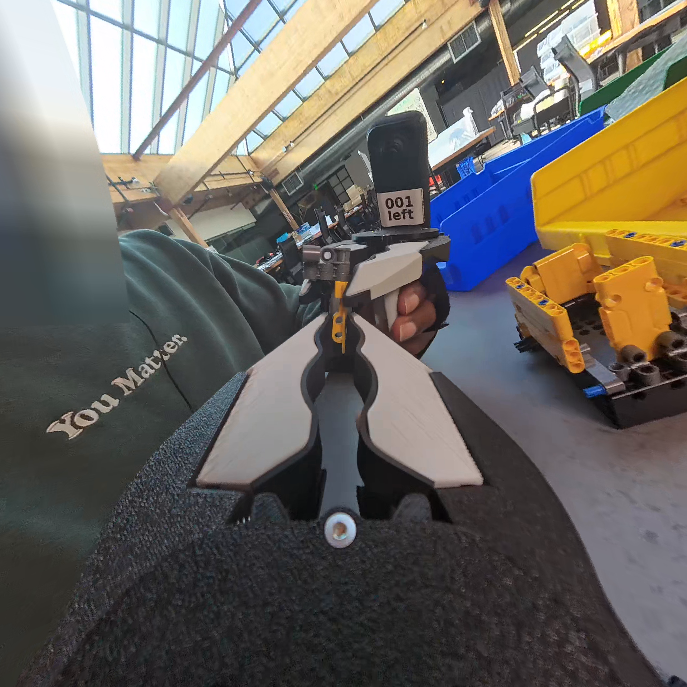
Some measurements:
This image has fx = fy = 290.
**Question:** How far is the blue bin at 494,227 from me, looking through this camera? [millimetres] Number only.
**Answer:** 375

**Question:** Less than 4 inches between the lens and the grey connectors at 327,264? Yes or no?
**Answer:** No.

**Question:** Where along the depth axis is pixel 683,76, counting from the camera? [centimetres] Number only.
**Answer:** 35.2

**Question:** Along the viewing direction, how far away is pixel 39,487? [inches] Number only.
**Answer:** 6.5

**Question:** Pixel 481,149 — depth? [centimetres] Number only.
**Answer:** 249.1

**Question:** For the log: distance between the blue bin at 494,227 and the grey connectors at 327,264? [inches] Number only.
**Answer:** 13.1

